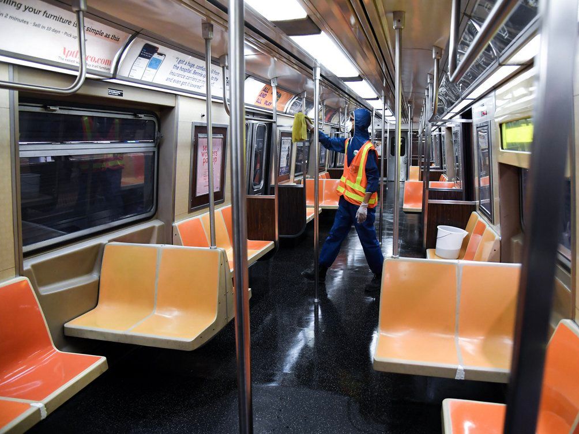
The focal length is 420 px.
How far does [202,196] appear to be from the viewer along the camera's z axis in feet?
15.9

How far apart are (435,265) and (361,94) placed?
4558 millimetres

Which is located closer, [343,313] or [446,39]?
[446,39]

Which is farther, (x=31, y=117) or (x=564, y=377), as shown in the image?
(x=31, y=117)

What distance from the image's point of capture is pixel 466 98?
459cm

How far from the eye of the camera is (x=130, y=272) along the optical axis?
3.29 meters

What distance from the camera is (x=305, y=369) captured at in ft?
10.3

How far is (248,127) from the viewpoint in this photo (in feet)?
21.7

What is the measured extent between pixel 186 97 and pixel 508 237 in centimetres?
326

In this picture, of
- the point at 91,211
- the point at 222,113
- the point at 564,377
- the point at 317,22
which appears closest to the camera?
the point at 564,377

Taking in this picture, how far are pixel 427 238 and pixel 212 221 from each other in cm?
273

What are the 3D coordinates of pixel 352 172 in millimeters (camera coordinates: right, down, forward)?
(702, -493, 4701)

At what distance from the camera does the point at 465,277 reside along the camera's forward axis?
105 inches

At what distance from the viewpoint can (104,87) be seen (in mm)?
3166

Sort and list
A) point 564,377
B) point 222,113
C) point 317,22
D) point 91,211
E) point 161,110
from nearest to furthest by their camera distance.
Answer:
point 564,377, point 317,22, point 91,211, point 161,110, point 222,113

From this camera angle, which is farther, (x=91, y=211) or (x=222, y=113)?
(x=222, y=113)

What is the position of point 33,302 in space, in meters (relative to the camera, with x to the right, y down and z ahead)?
(-1.59, 0.53, 2.63)

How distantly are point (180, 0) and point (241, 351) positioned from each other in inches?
74.4

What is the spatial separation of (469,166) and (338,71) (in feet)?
8.66

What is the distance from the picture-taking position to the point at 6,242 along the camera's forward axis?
254 centimetres

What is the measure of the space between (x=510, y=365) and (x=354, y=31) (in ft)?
8.87

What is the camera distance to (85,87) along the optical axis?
300cm

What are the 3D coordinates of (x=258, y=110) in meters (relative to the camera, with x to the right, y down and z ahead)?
(-0.46, -1.58, 6.27)
